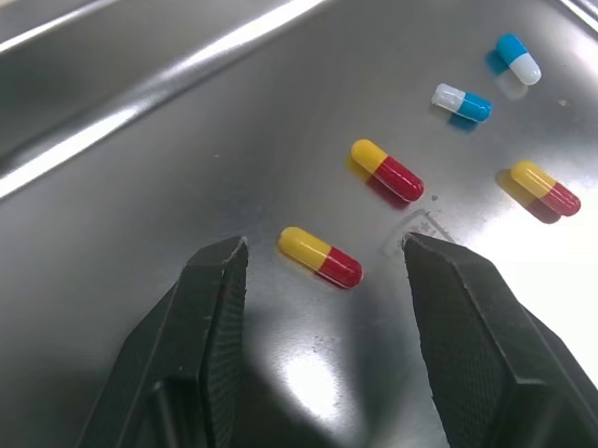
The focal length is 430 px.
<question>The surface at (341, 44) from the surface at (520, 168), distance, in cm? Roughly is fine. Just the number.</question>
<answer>7</answer>
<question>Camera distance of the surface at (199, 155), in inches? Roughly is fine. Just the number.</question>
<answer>5</answer>
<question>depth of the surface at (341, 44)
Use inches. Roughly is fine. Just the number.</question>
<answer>6</answer>
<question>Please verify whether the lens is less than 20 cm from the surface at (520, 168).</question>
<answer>yes</answer>
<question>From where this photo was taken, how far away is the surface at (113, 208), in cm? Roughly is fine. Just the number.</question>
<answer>11</answer>
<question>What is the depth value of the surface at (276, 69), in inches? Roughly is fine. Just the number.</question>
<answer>5</answer>
